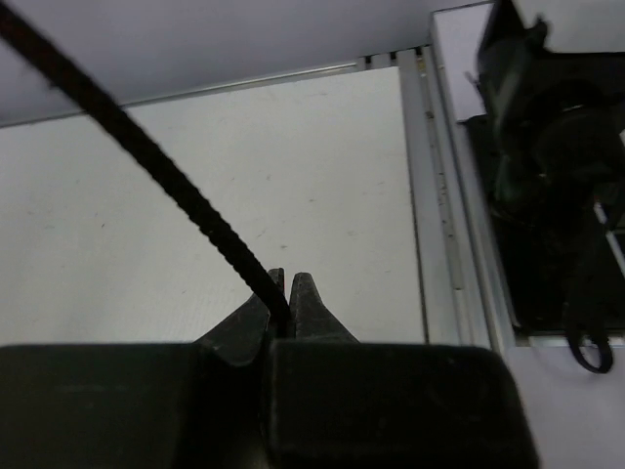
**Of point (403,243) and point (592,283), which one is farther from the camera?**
That's point (403,243).

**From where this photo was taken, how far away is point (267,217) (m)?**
0.340 meters, roughly.

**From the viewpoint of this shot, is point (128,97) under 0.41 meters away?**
no

